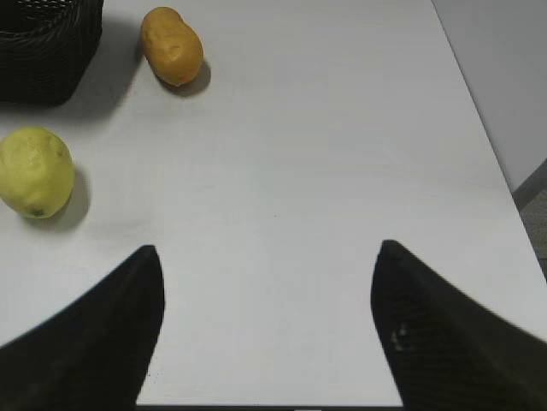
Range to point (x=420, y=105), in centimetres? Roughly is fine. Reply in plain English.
Measured from the camera, point (x=420, y=105) is 52 cm away.
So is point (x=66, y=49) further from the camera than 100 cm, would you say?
no
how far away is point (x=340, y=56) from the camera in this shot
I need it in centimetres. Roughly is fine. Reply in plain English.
Point (x=340, y=56) is at a depth of 57 cm.
